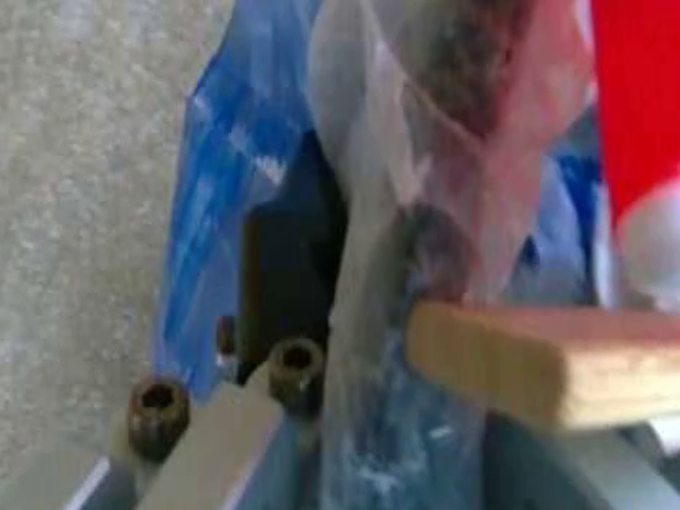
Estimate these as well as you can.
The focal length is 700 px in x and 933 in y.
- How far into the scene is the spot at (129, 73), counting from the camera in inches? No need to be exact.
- 16 inches
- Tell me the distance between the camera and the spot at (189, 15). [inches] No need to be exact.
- 17 inches
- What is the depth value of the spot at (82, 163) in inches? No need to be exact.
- 16 inches
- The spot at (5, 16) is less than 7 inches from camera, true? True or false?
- false
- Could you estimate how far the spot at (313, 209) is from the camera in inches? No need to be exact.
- 5 inches
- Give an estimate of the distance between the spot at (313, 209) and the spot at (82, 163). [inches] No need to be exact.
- 12 inches
